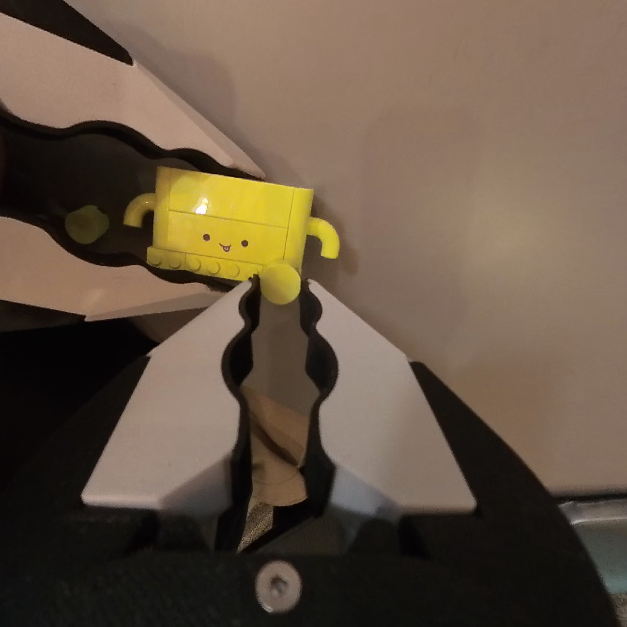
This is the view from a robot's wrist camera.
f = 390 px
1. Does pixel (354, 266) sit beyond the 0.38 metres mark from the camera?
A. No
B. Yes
A.
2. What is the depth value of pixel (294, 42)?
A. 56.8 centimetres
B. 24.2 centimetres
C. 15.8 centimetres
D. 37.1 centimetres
C.
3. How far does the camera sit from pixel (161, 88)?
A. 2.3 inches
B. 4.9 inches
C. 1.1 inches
B.
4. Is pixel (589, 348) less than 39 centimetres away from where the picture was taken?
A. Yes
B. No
A.
